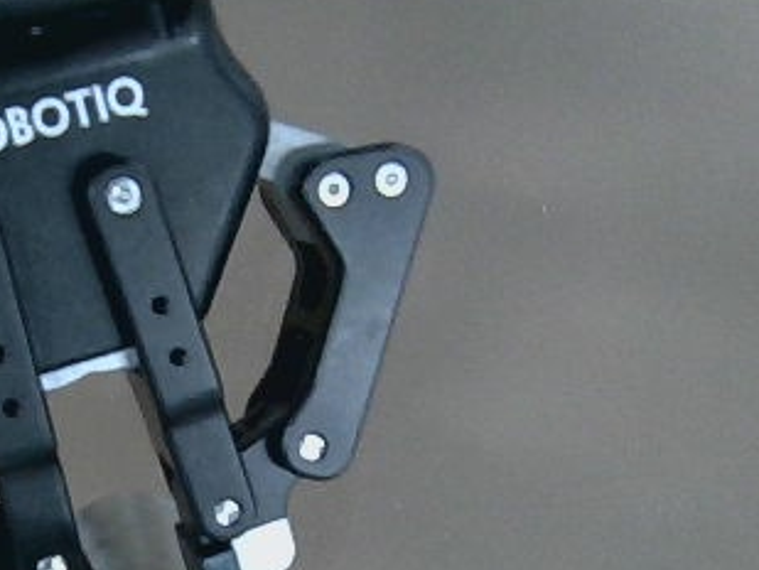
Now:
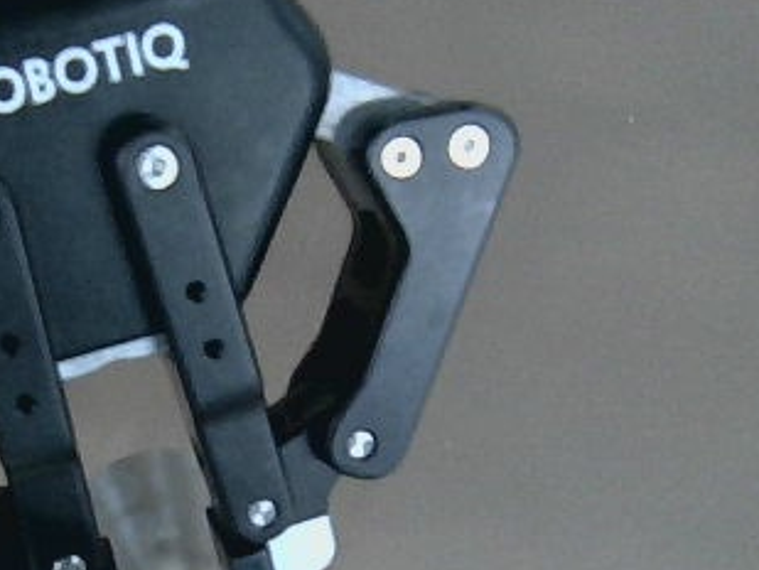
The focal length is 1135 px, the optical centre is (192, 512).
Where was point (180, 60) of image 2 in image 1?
[140, 108]
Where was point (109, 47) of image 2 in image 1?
[78, 97]
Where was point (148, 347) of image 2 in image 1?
[120, 361]
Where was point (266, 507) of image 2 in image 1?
[230, 507]
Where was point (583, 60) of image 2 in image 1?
[498, 159]
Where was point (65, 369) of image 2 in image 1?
[46, 381]
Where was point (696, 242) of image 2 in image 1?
[611, 315]
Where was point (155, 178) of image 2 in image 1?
[122, 204]
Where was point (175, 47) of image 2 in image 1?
[135, 97]
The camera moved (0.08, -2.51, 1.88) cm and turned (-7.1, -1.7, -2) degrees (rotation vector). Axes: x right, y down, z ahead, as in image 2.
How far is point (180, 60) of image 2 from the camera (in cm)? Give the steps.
In image 1: (140, 108)
Lens distortion: small
Without the rotation = (140, 108) rotated by (7.1, 1.7, 2) degrees = (189, -59)
Disparity in y = -59 - 60 = -119 px
Pixels from centre = -59 - 512 = -571 px
Depth = (focal length * move down - pixels from centre * move ahead) / disparity = (1135 * (-2.51) - (-571) * 1.88) / (-119) = (-2848.85 - (-1073.48)) / (-119) = -1775.37 / (-119) = 14.9 cm
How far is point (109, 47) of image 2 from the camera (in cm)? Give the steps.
In image 1: (78, 97)
Lens distortion: small
Without the rotation = (78, 97) rotated by (7.1, 1.7, 2) degrees = (124, -73)
Disparity in y = -73 - 47 = -120 px
Pixels from centre = -73 - 512 = -585 px
Depth = (focal length * move down - pixels from centre * move ahead) / disparity = (1135 * (-2.51) - (-585) * 1.88) / (-120) = (-2848.85 - (-1099.8)) / (-120) = -1749.05 / (-120) = 14.6 cm
